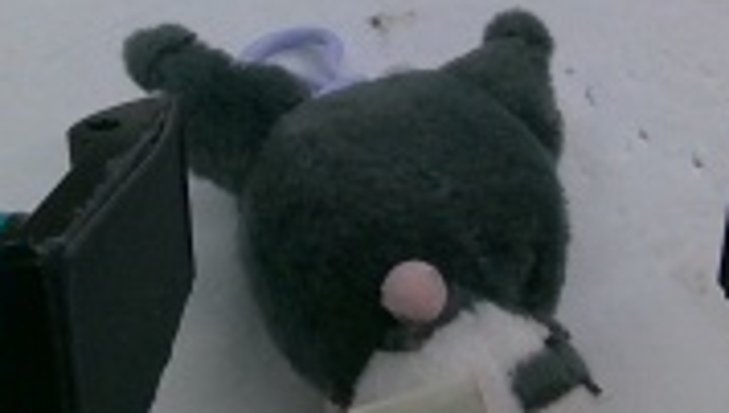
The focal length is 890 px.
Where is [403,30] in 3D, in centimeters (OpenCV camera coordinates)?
(1.0, -4.7, 23.4)

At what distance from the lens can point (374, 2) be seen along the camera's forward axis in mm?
239

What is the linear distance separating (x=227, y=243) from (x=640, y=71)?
0.114 m

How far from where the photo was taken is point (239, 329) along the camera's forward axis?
193mm

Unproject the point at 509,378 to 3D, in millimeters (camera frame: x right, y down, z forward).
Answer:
(21, 25, 133)

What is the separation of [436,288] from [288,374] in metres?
0.059

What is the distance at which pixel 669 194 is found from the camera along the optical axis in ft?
0.691

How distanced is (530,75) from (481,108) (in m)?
0.027

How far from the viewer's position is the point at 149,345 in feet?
0.298

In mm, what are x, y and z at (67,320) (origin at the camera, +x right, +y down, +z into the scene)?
(-24, 9, 73)

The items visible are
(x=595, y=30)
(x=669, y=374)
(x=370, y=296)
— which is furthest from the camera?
(x=595, y=30)

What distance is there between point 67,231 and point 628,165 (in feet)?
0.544

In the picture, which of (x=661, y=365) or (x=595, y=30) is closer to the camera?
(x=661, y=365)

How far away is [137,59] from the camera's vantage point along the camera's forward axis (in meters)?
0.181

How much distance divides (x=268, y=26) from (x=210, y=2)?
1.8 centimetres

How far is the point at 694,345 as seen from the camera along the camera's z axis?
0.631 feet

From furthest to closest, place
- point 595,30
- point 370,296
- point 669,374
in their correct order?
1. point 595,30
2. point 669,374
3. point 370,296

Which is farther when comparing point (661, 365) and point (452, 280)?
point (661, 365)

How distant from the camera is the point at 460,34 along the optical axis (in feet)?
0.767

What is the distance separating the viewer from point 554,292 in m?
0.158

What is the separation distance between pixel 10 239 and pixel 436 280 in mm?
78

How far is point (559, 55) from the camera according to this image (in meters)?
0.231
